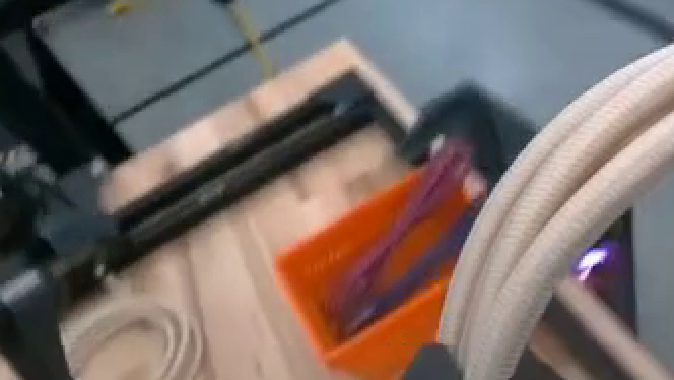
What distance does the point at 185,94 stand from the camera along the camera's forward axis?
2.773 metres

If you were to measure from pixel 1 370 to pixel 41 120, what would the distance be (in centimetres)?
57.5

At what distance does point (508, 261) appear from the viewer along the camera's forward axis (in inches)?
3.46

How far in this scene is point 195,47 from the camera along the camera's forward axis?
3020 mm

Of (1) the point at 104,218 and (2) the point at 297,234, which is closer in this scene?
(2) the point at 297,234

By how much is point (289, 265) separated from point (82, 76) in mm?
3050

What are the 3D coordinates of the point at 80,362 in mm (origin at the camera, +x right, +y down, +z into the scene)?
(-234, 159, 613)

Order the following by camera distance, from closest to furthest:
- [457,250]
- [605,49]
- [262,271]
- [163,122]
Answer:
[457,250] → [262,271] → [605,49] → [163,122]

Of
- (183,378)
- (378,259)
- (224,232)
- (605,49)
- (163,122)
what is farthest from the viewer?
(163,122)

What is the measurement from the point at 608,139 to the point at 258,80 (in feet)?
8.534

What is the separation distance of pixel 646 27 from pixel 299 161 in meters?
1.676

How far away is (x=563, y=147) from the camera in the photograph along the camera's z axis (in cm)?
8.6

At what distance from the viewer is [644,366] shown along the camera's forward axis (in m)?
0.394

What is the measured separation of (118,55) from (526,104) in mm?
2095

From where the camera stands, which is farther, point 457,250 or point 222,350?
point 222,350

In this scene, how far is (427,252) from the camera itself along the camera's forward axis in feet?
1.513

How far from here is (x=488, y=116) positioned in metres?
0.616

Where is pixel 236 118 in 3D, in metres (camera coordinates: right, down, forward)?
(-0.116, -0.082, 0.806)

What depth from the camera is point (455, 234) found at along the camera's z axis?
1.478 ft

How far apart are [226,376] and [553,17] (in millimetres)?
1979

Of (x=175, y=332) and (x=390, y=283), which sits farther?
(x=175, y=332)

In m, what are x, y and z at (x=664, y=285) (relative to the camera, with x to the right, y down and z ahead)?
(0.714, 0.205, 1.359)

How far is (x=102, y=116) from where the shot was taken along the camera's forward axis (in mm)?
1680
